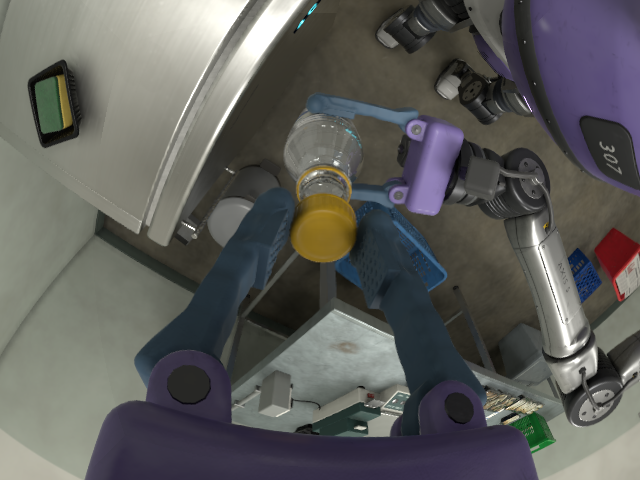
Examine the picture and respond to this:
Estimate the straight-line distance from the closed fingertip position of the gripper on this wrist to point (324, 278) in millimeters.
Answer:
773

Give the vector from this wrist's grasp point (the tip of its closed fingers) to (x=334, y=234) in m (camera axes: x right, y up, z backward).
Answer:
(0.005, -0.004, 0.008)

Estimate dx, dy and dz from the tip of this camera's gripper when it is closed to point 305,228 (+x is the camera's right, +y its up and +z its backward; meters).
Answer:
(-0.008, -0.001, 0.010)

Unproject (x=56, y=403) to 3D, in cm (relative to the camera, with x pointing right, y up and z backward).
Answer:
(-113.3, -70.3, -72.4)

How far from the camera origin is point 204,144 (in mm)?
394

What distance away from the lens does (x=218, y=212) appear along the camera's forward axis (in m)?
1.02

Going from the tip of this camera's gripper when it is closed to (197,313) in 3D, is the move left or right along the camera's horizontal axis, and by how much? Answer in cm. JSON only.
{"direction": "left", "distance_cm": 3.3}

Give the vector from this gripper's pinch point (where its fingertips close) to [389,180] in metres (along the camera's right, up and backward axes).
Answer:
(0.066, 0.052, -0.136)

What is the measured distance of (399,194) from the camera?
259mm

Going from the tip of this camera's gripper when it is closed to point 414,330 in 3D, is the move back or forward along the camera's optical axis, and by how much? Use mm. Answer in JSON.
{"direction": "back", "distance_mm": 50}

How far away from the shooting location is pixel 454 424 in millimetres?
54

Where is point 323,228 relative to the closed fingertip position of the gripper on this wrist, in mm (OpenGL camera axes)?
(0, -1, 10)

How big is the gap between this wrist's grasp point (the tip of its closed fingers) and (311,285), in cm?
162.3

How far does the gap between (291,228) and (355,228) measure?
28mm

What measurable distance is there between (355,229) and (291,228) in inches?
1.11

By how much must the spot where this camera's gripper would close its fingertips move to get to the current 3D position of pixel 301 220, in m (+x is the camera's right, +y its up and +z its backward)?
(-0.010, 0.002, 0.012)

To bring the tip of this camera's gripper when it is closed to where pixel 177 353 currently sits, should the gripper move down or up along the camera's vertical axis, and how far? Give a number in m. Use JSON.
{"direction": "down", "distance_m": 0.031}

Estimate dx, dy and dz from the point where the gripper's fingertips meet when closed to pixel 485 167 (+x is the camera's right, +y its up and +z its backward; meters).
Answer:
(0.109, 0.042, -0.031)

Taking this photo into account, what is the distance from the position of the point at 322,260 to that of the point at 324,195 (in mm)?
30

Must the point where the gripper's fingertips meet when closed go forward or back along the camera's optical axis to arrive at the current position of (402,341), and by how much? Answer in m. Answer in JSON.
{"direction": "back", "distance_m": 0.044}
